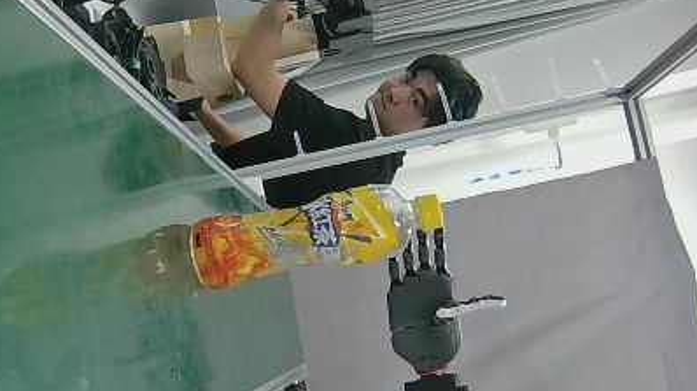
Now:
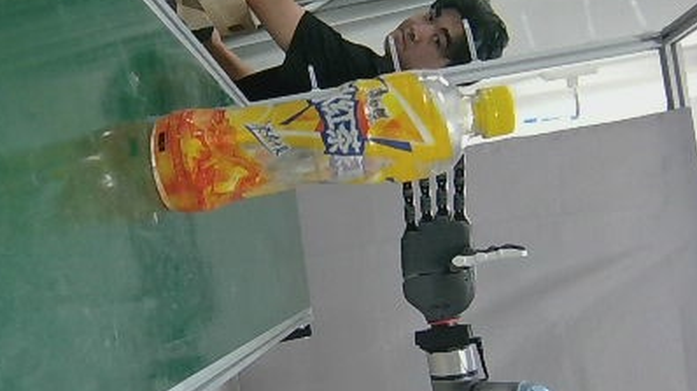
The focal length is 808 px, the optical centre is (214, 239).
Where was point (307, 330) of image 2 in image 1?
[301, 385]
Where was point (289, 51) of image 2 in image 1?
[275, 118]
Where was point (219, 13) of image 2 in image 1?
[207, 84]
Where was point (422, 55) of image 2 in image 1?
[401, 115]
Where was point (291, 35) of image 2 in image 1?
[276, 104]
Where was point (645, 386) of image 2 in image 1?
out of view
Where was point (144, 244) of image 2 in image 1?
[140, 311]
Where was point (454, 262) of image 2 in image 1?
[438, 314]
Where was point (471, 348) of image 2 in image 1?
out of view
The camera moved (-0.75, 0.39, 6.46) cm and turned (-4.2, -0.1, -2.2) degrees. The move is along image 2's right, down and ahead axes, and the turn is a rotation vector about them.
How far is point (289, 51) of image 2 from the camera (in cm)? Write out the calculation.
In image 1: (275, 118)
Lens distortion: small
With the camera's turn undone = (275, 118) rotated by (4.2, 0.1, 2.2) degrees = (283, 59)
Disparity in y = 59 - 51 = 8 px, too small to triangulate
Depth by eye ≈ 173.1 cm
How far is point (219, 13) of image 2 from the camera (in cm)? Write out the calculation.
In image 1: (207, 84)
Lens distortion: small
With the camera's turn undone = (207, 84) rotated by (4.2, 0.1, 2.2) degrees = (216, 21)
Disparity in y = 21 - 13 = 8 px, too small to triangulate
Depth by eye ≈ 186.1 cm
